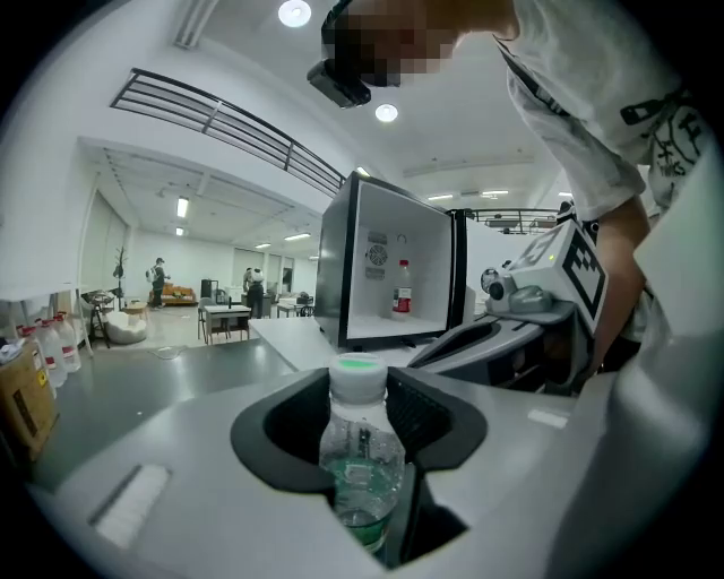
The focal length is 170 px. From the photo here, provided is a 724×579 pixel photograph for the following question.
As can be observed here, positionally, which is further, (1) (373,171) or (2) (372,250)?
(1) (373,171)

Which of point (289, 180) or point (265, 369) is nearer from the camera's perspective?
point (265, 369)

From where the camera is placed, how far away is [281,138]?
282.5 cm

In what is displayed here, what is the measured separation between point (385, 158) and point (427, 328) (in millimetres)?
7333

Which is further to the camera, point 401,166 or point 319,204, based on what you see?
point 401,166

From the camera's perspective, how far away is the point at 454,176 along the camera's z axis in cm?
611.9

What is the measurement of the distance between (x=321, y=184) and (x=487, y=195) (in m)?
7.720

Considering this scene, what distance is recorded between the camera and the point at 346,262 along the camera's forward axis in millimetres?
421

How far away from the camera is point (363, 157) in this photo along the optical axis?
546.2 cm

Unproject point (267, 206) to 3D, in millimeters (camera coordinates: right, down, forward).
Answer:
(-2129, -1858, 3458)

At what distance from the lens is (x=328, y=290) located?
0.533 m

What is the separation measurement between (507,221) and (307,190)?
6.677 metres

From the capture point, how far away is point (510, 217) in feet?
16.273

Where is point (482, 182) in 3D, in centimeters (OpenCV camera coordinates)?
(546.4, -464.4, 594.4)

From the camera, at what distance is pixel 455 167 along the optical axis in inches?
220.14

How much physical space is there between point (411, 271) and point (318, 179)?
433.1 cm

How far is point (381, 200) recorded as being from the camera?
0.541 meters
